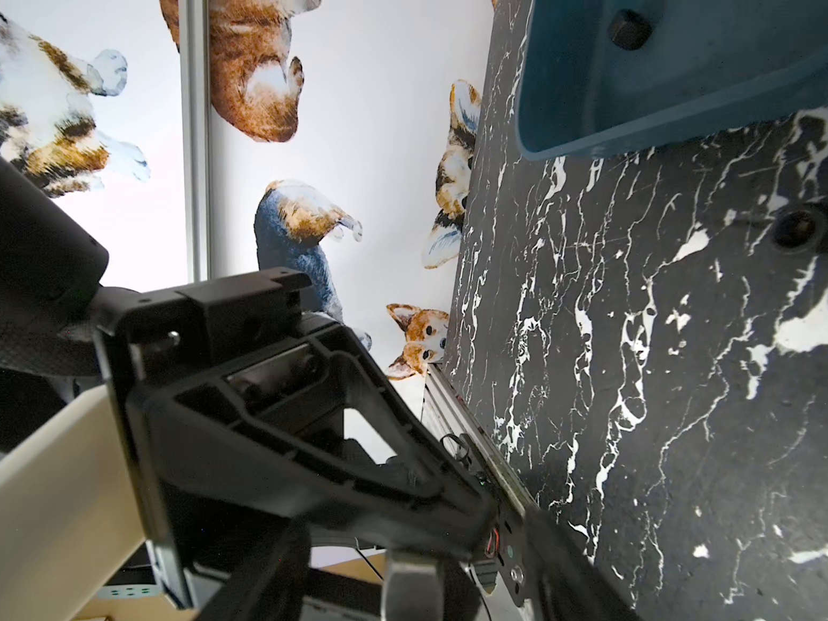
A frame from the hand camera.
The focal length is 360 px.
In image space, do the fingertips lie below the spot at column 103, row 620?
no
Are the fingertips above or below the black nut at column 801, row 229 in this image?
below
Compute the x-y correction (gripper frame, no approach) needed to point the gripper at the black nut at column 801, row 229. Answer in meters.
0.174 meters right, 0.051 meters up
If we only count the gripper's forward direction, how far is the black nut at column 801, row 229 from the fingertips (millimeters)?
103 millimeters
